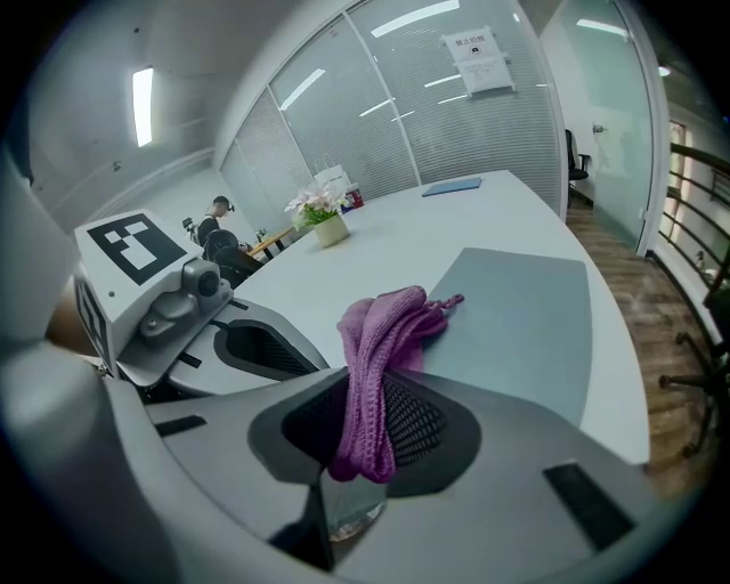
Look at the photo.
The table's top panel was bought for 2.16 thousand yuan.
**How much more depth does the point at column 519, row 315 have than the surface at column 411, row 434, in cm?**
4.7

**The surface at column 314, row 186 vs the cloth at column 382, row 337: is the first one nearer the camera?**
No

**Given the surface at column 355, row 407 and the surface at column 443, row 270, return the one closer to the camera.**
surface at column 355, row 407

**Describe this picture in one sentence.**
A gripper holds a bundled purple cloth over a white table with a grey mat and a potted plant on it, in an office with glass partitions where a person sits in the background.

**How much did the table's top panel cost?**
2.16 thousand yuan

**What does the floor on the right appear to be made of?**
Wood or wood-look planks

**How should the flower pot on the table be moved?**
Grip the pot, keep it upright

